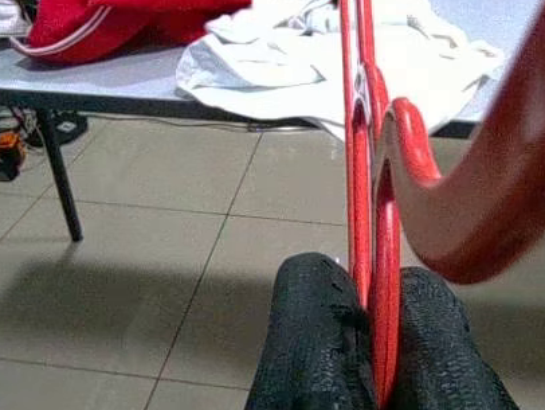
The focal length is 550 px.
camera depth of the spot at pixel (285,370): 2.5 inches
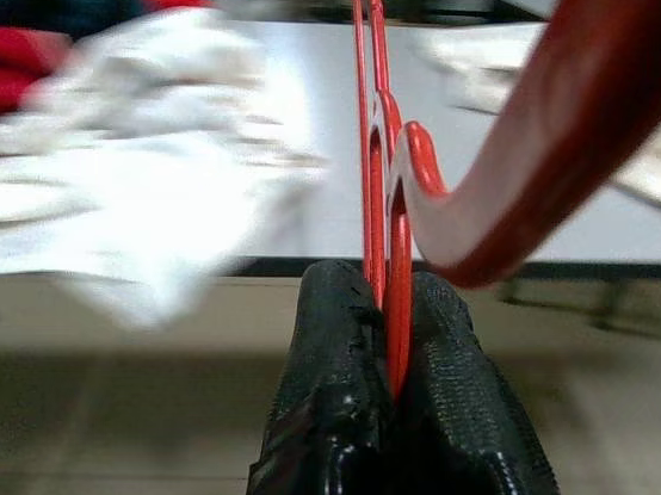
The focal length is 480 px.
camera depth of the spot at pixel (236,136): 13.7 inches
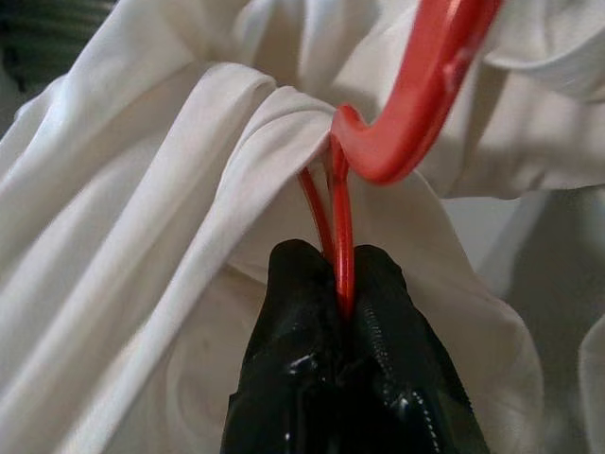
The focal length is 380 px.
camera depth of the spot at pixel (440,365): 2.5 inches
